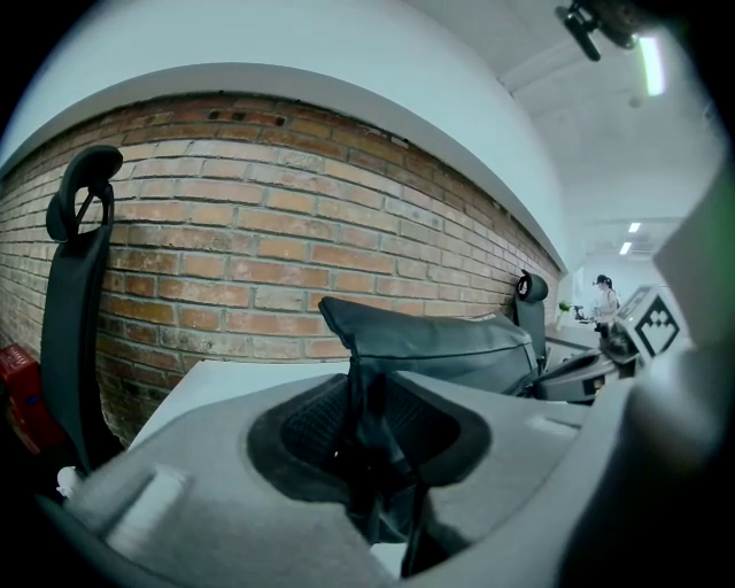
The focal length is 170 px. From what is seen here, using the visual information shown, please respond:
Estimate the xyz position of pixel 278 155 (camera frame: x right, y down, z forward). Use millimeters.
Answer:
(-221, -339, 336)

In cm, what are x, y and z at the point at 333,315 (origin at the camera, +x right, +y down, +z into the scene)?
(-2.4, 1.6, 11.9)

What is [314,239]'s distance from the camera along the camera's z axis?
39.6 cm

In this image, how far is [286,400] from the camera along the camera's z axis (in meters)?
0.064

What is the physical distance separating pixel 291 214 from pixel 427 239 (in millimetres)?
413

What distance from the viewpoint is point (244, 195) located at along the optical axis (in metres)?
0.319

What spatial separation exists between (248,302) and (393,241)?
0.406 metres

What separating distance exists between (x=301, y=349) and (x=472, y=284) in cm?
67.5

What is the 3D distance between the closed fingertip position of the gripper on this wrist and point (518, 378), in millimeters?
169

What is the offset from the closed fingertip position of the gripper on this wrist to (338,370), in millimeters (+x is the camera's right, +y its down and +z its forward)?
(-82, 147, 306)

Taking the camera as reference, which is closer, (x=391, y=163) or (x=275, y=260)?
(x=275, y=260)

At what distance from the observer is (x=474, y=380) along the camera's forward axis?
0.129 metres

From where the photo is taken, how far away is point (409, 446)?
74 millimetres

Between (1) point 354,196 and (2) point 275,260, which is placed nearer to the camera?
(2) point 275,260

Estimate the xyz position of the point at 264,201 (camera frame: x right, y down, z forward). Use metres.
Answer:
(-0.238, -0.210, 0.341)

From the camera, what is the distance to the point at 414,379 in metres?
0.087

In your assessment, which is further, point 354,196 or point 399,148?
point 399,148

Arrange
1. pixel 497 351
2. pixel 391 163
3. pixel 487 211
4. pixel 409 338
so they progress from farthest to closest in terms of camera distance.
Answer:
1. pixel 487 211
2. pixel 391 163
3. pixel 497 351
4. pixel 409 338

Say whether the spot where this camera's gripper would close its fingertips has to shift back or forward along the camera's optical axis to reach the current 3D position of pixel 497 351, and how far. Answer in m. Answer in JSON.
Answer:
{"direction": "forward", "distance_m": 0.040}

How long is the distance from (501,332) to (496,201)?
0.915 meters

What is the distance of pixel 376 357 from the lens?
108 mm

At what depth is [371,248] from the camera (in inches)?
18.05

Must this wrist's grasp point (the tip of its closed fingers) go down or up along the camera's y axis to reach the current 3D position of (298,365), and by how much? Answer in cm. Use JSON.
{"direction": "down", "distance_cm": 12.9}

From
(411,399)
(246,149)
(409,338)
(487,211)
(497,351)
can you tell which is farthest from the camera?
(487,211)

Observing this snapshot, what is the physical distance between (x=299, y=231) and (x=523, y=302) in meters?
1.030

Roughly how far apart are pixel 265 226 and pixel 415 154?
53.2cm

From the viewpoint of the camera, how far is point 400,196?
484 mm
